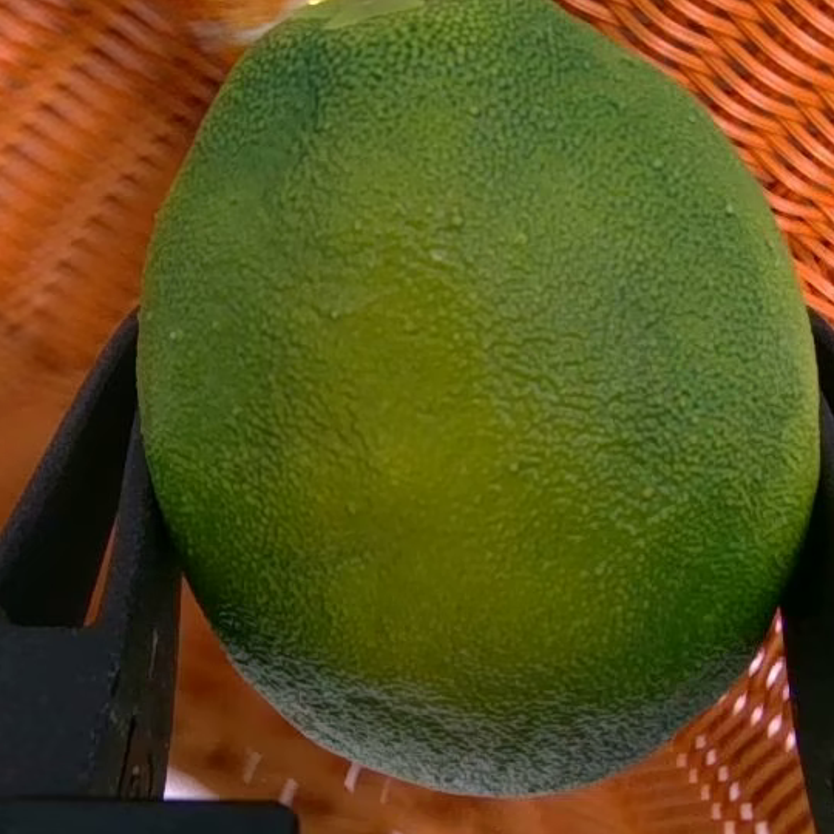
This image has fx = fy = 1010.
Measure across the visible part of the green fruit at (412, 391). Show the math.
Actual size: about 6.2 cm
Opposite edges: (141, 415), (813, 356)
Size in the image = sqrt((813 - 141)^2 + (415 - 356)^2) = 675 px
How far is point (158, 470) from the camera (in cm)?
9.4
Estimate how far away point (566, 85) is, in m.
0.083
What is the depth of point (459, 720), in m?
0.089
